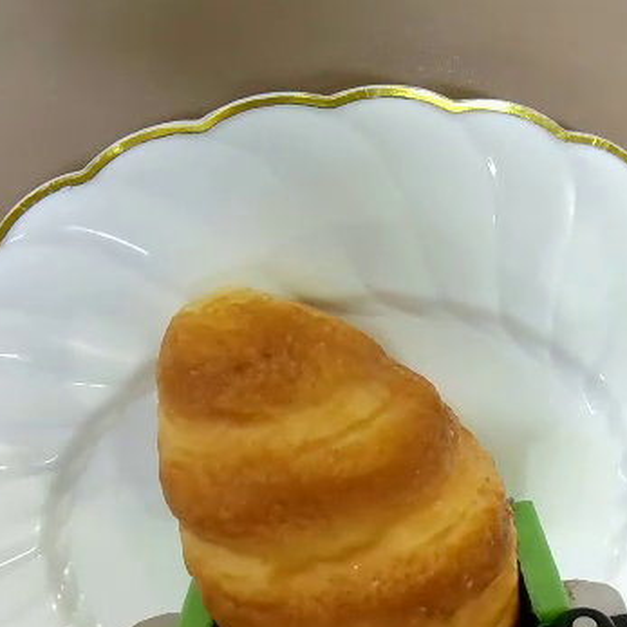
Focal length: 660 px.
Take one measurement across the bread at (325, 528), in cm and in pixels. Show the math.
Actual size ≈ 5.6 cm
Opposite edges: (189, 571), (499, 475)
Size in the image = √((499 − 189)² + (571 − 475)²) = 325 px
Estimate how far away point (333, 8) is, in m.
0.10
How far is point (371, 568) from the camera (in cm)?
9.6
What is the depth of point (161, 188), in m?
0.10
